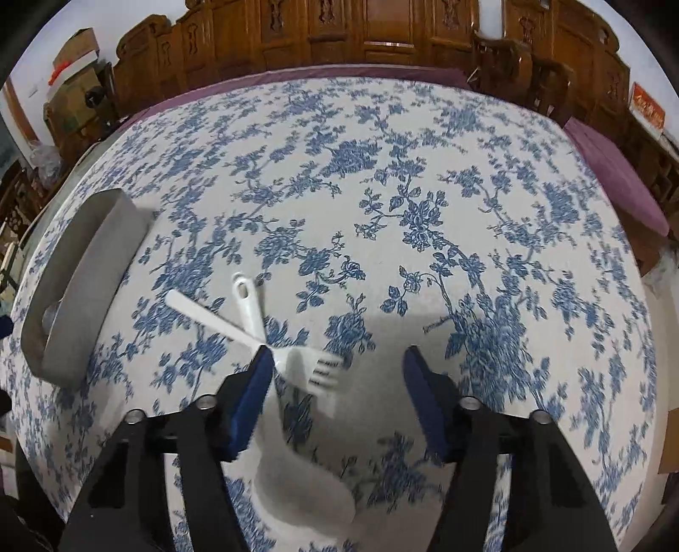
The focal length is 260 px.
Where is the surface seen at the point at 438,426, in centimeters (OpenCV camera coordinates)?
(3.1, 4.4, 6.9)

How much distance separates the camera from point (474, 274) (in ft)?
0.539

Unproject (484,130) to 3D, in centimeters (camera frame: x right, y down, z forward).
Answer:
(19.3, -20.5, 25.9)

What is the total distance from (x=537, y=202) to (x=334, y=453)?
0.902 ft

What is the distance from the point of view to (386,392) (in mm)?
136

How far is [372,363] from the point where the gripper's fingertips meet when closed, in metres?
0.025

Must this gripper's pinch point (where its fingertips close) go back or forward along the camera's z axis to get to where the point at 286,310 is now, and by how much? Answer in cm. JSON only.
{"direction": "forward", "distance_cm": 3.5}

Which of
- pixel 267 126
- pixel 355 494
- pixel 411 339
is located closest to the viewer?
pixel 355 494

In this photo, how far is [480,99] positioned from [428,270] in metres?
0.392

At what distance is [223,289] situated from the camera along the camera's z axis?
0.176 meters

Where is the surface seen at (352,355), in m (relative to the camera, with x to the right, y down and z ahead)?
(0.008, 0.040, 0.147)

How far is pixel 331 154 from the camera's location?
0.791 feet

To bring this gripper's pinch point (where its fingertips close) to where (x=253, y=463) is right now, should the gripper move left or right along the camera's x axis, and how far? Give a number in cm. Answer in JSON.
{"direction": "left", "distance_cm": 5.0}

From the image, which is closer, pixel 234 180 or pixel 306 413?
pixel 306 413

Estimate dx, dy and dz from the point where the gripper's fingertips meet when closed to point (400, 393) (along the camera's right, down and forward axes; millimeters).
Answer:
(34, 23, 5)

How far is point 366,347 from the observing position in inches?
5.87

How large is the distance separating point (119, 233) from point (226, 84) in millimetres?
1069

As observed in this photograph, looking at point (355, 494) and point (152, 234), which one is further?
point (152, 234)

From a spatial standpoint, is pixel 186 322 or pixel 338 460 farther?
pixel 186 322

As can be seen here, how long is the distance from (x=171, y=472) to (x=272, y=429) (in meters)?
0.088

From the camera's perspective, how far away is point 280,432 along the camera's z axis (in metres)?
0.128

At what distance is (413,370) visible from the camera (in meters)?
0.099

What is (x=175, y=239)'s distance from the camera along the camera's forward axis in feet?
0.685

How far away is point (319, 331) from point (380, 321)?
0.038 metres

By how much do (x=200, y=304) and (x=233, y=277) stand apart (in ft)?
0.108

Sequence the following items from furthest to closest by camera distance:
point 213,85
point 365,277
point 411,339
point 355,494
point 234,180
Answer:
point 213,85, point 234,180, point 365,277, point 411,339, point 355,494

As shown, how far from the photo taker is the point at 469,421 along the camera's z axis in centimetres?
6.5
